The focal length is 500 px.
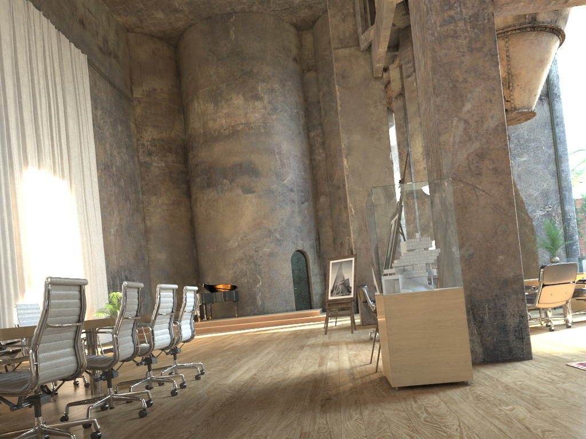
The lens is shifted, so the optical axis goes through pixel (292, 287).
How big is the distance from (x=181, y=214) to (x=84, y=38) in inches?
268

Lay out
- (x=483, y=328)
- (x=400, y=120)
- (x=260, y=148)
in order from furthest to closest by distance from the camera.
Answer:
(x=260, y=148), (x=400, y=120), (x=483, y=328)

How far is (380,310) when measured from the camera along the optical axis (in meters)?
4.13

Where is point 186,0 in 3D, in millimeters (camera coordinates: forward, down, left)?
(17604, -10043, 3736)

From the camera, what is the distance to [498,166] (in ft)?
15.1

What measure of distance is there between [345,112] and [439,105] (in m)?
7.42

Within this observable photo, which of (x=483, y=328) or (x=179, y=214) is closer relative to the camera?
(x=483, y=328)

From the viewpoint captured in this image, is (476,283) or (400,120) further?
(400,120)

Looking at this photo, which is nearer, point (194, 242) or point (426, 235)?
point (194, 242)

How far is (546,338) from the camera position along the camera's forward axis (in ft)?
19.7

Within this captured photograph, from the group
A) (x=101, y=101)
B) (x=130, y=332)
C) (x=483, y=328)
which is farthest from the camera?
(x=101, y=101)

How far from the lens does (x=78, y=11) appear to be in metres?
15.3

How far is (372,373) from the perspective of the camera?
15.4 ft

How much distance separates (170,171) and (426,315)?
17.6m

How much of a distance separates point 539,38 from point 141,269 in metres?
14.1

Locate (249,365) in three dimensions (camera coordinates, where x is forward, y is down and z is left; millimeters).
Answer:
(6250, 972, 544)

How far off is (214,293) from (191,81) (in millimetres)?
8536

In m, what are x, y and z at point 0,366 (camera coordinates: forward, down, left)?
(10.16, 1.60, 5.91)

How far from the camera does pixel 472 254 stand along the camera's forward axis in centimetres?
462

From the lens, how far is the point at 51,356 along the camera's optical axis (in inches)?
115

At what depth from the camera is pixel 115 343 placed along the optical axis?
3629 millimetres

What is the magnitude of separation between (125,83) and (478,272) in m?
17.5

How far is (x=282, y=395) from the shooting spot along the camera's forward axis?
4.03 meters
